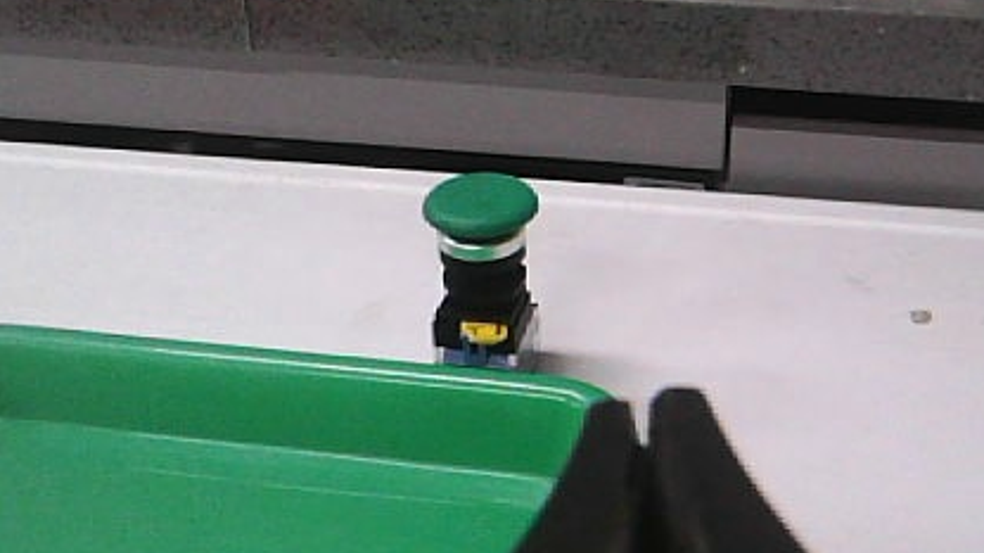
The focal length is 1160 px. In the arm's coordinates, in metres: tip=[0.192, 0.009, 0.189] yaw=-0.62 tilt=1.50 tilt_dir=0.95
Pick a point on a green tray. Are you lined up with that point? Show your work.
Green tray: at (164, 549)
Going straight down, the gripper lands: below the image
Gap right in the image ≈ -0.142 m
Gap up in the image ≈ 0.176 m
Image right, in the arm's axes = (cos(yaw), sin(yaw)) = (cos(-0.62), sin(-0.62)) = (0.814, -0.581)
Image up, in the arm's axes = (-sin(yaw), cos(yaw)) = (0.581, 0.814)
Move = gap right × image right + gap up × image up = -0.142 × (0.814, -0.581) + 0.176 × (0.581, 0.814) = (-0.013, 0.226) m
Goal = tip + move = (0.192, 0.009) + (-0.013, 0.226) = (0.179, 0.235) m
Distance to move = √((-0.013)² + 0.226²) = 0.226 m
Lined up (within 0.02 m)? 0.226 ≥ 0.02, so no
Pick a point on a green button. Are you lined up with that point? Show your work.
Green button: at (477, 205)
Going straight down, the gripper lands: below the image
Gap right in the image ≈ -0.056 m
Gap up in the image ≈ 0.252 m
Image right, in the arm's axes = (cos(yaw), sin(yaw)) = (cos(-0.62), sin(-0.62)) = (0.814, -0.581)
Image up, in the arm's axes = (-sin(yaw), cos(yaw)) = (0.581, 0.814)
Move = gap right × image right + gap up × image up = -0.056 × (0.814, -0.581) + 0.252 × (0.581, 0.814) = (0.101, 0.238) m
Goal = tip + move = (0.192, 0.009) + (0.101, 0.238) = (0.293, 0.247) m
Distance to move = √(0.101² + 0.238²) = 0.259 m
Lined up (within 0.02 m)? 0.259 ≥ 0.02, so no
